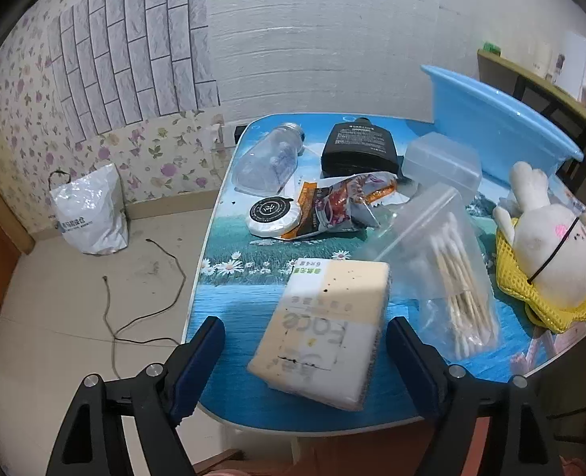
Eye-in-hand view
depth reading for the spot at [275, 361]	0.09 metres.
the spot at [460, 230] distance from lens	0.11 metres.
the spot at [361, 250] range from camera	0.15 metres.
